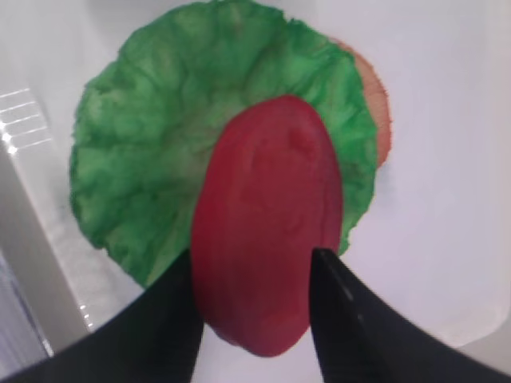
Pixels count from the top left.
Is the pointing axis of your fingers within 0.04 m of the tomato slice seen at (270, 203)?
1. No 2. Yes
2
